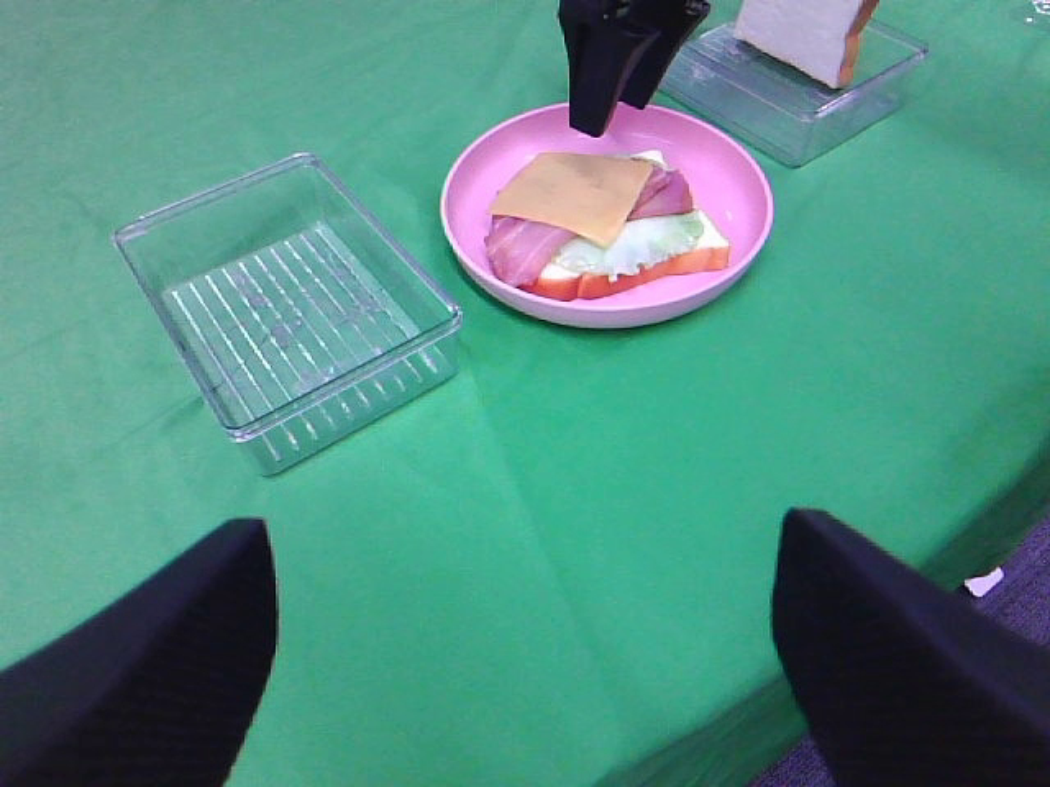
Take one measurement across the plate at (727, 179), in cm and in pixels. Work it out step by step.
True size ≈ 20.5 cm
Opposite edges: (441, 211), (771, 221)
Apparent size = √((771 − 441)² + (221 − 211)²) = 330 px
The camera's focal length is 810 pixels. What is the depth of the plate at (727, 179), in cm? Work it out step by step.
Distance = focal length × true size / apparent size = 810 × 20.5 / 330 = 50.3 cm
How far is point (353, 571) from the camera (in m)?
0.387
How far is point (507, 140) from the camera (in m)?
0.568
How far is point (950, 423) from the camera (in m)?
0.430
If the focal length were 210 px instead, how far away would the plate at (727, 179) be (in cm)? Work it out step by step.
Distance = focal length × true size / apparent size = 210 × 20.5 / 330 = 13.0 cm
